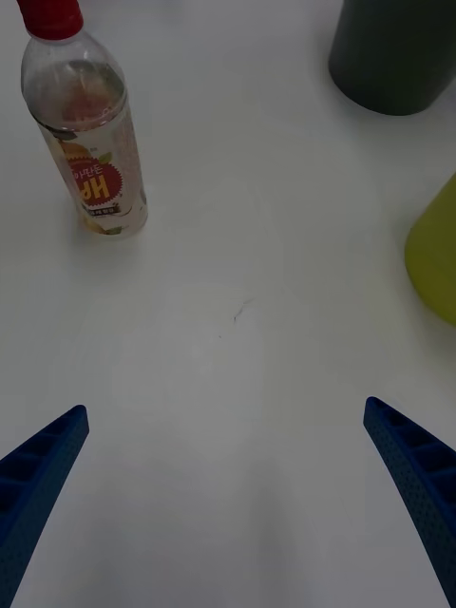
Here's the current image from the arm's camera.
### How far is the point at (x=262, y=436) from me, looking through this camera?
31.4 centimeters

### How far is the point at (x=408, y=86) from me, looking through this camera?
43.2 centimeters

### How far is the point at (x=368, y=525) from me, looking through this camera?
30.2 centimeters

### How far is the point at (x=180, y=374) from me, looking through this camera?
32.2 centimeters

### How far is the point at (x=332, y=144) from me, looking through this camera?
44.3 centimeters

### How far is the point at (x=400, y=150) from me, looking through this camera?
45.3 centimeters

